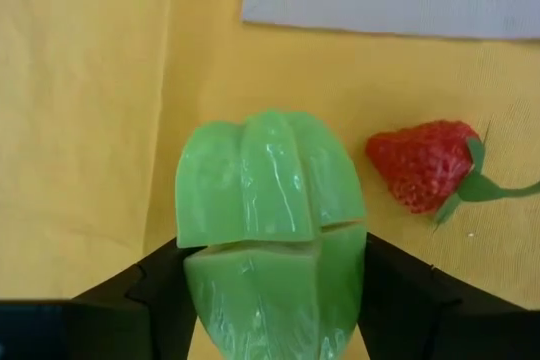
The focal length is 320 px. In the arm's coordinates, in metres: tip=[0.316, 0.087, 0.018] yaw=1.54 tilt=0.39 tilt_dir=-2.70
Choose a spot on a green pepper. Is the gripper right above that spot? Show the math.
Green pepper: at (270, 226)
Going straight down, the gripper lands at: (276, 239)
Error right in the image ≈ 0.002 m
Error up in the image ≈ 0.009 m
Image right, in the arm's axes = (cos(yaw), sin(yaw)) = (cos(1.54), sin(1.54)) = (0.031, 1.000)
Image up, in the arm's axes = (-sin(yaw), cos(yaw)) = (-1.000, 0.031)
Move = error right × image right + error up × image up = 0.002 × (0.031, 1.000) + 0.009 × (-1.000, 0.031) = (-0.009, 0.002) m
Goal = tip + move = (0.316, 0.087) + (-0.009, 0.002) = (0.307, 0.089) m
Distance to move = √((-0.009)² + 0.002²) = 0.009 m
Lined up (within 0.02 m)? 0.009 < 0.02, so yes
